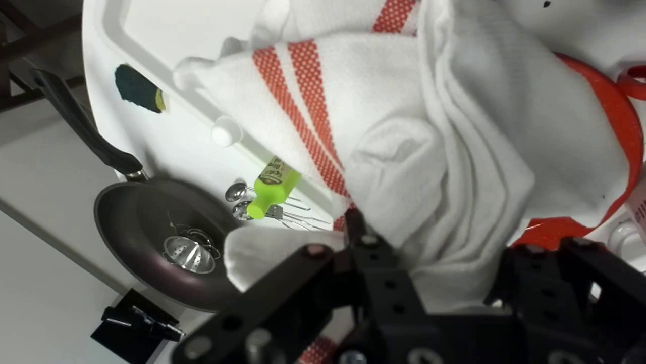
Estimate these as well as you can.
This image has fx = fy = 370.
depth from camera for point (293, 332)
10.4 centimeters
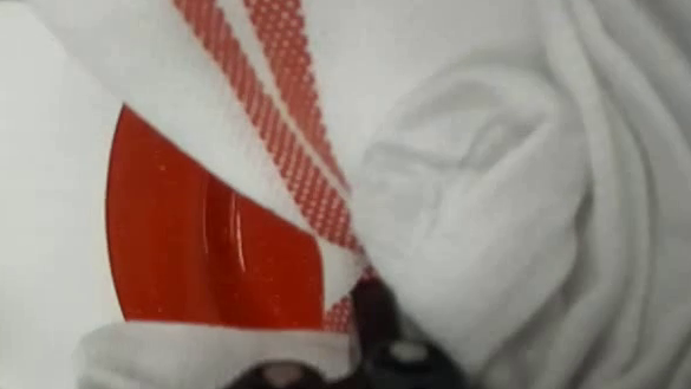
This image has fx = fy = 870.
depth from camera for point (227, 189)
31.1 centimeters
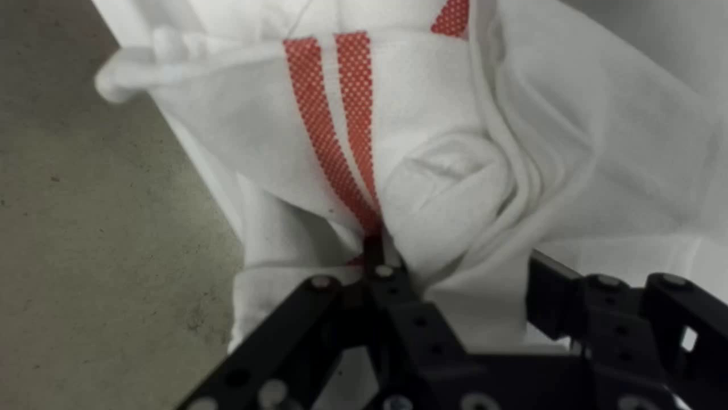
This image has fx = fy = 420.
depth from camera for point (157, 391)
100.7 centimeters
